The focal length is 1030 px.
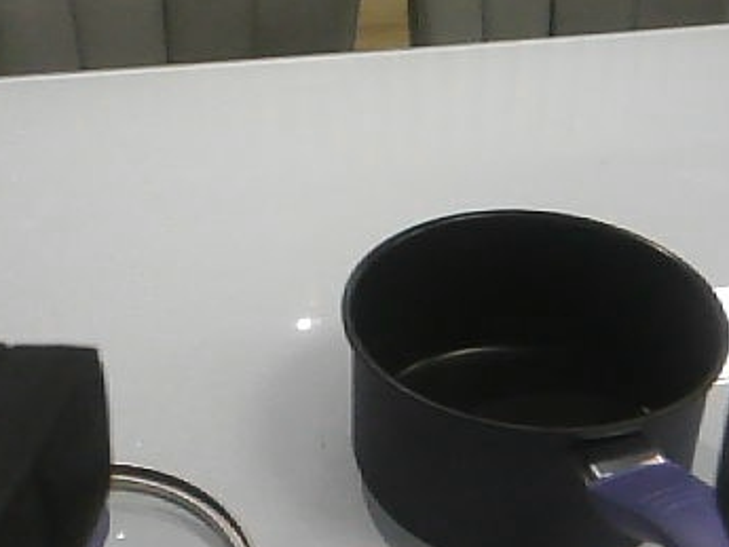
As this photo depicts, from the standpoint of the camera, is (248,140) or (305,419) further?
(248,140)

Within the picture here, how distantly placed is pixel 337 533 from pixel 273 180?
0.334 meters

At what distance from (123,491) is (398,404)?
150mm

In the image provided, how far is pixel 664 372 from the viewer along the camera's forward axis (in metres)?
0.486

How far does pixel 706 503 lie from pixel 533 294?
0.201 meters

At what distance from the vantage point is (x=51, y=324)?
599 millimetres

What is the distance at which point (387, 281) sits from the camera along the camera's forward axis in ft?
1.658

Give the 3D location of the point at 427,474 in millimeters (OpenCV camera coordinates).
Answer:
(26, 81, 427)

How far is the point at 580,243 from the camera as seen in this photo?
0.505 m

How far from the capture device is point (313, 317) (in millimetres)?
599

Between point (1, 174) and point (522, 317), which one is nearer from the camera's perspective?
point (522, 317)

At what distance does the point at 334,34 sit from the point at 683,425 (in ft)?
3.155

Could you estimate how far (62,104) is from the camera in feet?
2.781

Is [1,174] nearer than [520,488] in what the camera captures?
No

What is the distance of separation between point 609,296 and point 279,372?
0.581 ft

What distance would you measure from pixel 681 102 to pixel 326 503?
533mm

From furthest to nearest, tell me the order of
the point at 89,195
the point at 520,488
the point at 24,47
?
the point at 24,47, the point at 89,195, the point at 520,488

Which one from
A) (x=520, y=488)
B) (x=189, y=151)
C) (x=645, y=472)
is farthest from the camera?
(x=189, y=151)

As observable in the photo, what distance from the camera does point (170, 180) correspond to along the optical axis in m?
0.743

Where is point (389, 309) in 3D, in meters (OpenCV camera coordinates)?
(0.013, 0.018, 0.516)

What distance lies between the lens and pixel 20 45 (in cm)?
120.9

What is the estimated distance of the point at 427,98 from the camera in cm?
86.4

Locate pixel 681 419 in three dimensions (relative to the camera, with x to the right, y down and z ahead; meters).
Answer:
(0.123, 0.056, 0.403)
